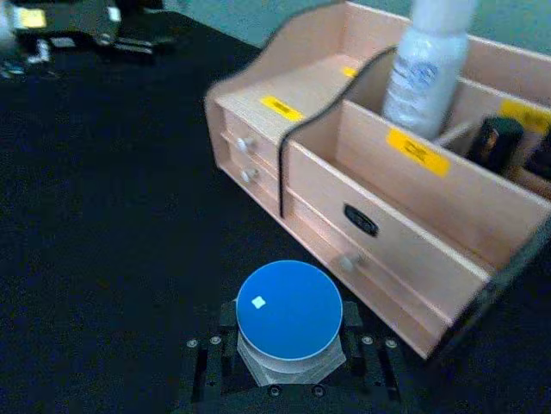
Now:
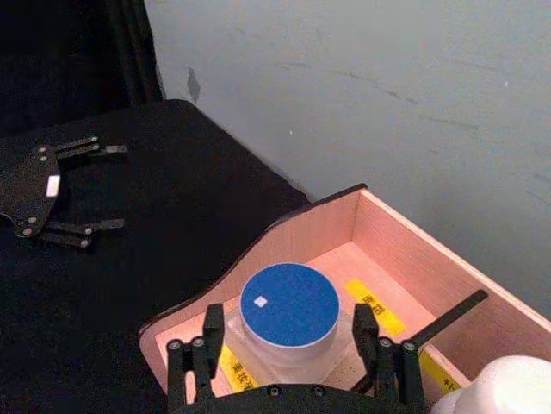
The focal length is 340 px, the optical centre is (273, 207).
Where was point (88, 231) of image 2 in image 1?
[148, 44]
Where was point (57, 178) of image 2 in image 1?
[115, 9]
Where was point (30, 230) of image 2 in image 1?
[106, 42]
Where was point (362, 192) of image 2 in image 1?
[347, 3]
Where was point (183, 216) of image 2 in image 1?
[199, 83]
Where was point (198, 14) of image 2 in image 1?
out of view
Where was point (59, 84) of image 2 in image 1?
out of view
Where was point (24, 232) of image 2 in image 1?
[102, 42]
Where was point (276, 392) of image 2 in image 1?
on the gripper
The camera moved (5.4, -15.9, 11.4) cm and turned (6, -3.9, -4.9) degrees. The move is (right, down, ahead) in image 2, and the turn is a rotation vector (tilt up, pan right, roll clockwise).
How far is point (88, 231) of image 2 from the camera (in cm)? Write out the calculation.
Same point in image 1: (148, 44)
Lens distortion: small
Corrected for the turn = (148, 44) rotated by (-6, 3.9, 4.9) degrees = (190, 80)
Shift in y = 80 - 231 = -151 px
Pixels from centre = 80 - 207 = -127 px
Depth = (focal length * move down - pixels from centre * move ahead) / shift = (340 * (-15.9) - (-127) * 11.4) / (-151) = (-5406 - (-1447.8)) / (-151) = -3958.2 / (-151) = 26.2 cm
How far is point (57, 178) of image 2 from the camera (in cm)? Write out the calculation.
Same point in image 1: (115, 9)
Lens distortion: small
Corrected for the turn = (115, 9) rotated by (-6, 3.9, 4.9) degrees = (164, 48)
Shift in y = 48 - 178 = -130 px
Pixels from centre = 48 - 207 = -159 px
Depth = (focal length * move down - pixels from centre * move ahead) / shift = (340 * (-15.9) - (-159) * 11.4) / (-130) = (-5406 - (-1812.6)) / (-130) = -3593.4 / (-130) = 27.6 cm
